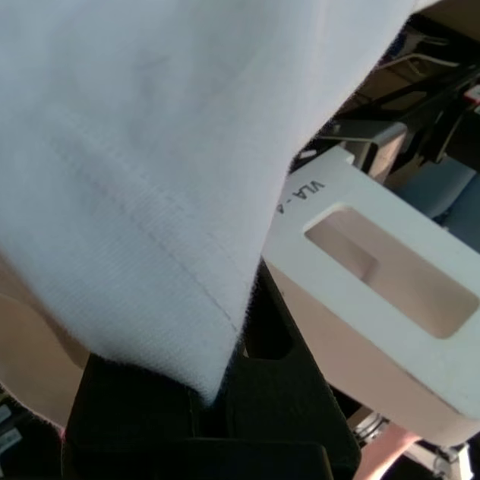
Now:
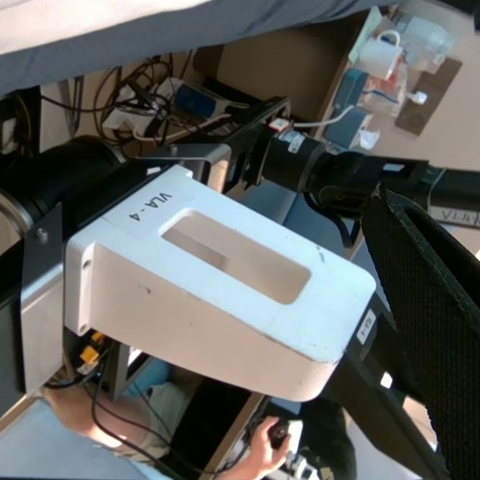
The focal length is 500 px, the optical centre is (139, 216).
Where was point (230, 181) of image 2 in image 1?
[403, 155]
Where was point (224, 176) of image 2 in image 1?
[395, 154]
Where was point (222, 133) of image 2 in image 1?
[400, 107]
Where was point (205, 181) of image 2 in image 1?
[368, 166]
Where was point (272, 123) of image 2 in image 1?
[469, 91]
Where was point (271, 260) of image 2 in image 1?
[432, 277]
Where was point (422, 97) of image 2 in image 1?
out of view
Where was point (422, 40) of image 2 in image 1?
out of view
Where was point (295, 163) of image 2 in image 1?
out of view
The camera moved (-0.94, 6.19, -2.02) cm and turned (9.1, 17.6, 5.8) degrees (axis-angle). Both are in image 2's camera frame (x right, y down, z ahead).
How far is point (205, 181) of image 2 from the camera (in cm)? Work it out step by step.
Match in image 1: (368, 166)
Lens distortion: small
Without the rotation = (368, 166) rotated by (-9.1, -17.6, -5.8) degrees = (198, 233)
Parallax in y = 233 − 181 = 52 px
Pixels from centre = 233 − 216 = 17 px
Depth = (focal length × move down − pixels from centre × move ahead) ÷ parallax = (500 × 6.19 − 17 × (-2.02)) ÷ 52 = (3095 − (-34.34)) ÷ 52 = 3129.34 ÷ 52 = 60.2 cm
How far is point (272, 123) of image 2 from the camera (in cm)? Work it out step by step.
Match in image 1: (469, 91)
Lens distortion: small
Without the rotation = (469, 91) rotated by (-9.1, -17.6, -5.8) degrees = (267, 163)
Parallax in y = 163 − 123 = 40 px
Pixels from centre = 163 − 216 = -53 px
Depth = (focal length × move down − pixels from centre × move ahead) ÷ parallax = (500 × 6.19 − (-53) × (-2.02)) ÷ 40 = (3095 − 107.06) ÷ 40 = 2987.94 ÷ 40 = 74.7 cm
